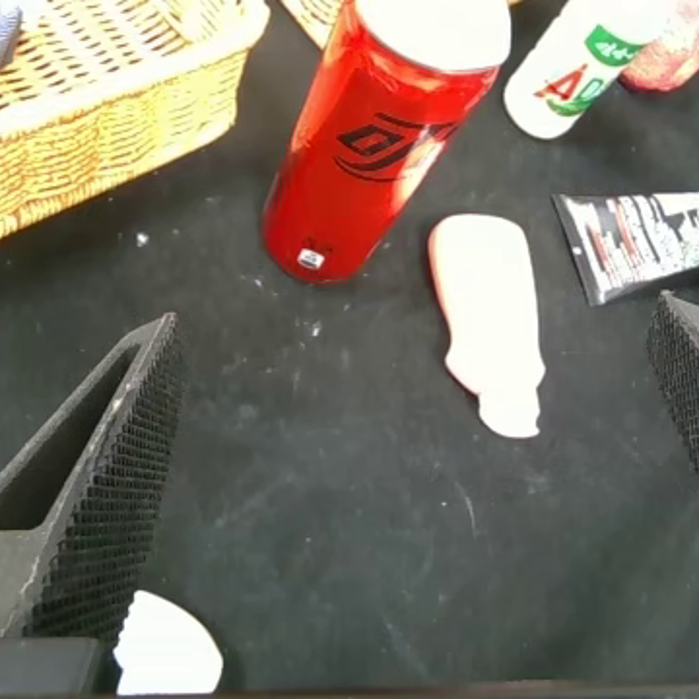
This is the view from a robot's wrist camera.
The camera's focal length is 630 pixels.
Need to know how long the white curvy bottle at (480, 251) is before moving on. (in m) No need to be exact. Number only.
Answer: 0.12
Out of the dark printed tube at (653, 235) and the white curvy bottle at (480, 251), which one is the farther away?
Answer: dark printed tube
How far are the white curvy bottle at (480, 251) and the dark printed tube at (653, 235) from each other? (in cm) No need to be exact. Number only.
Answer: 13
